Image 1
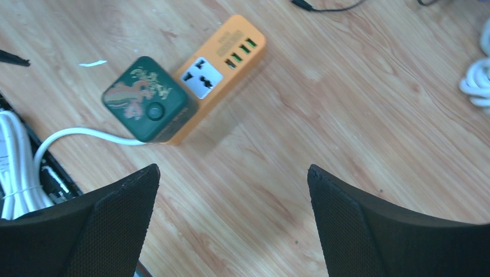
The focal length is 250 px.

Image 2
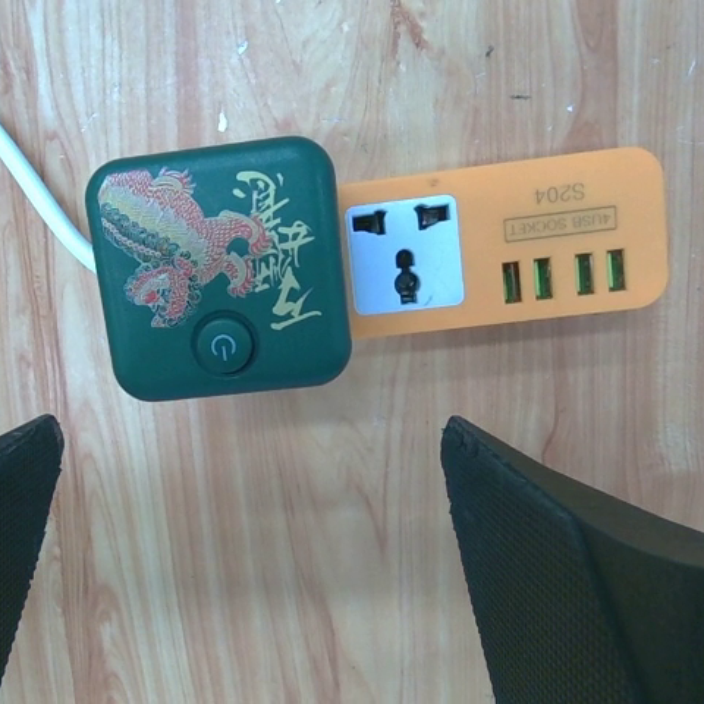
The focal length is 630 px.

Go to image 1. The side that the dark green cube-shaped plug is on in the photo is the left.
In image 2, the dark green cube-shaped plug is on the left.
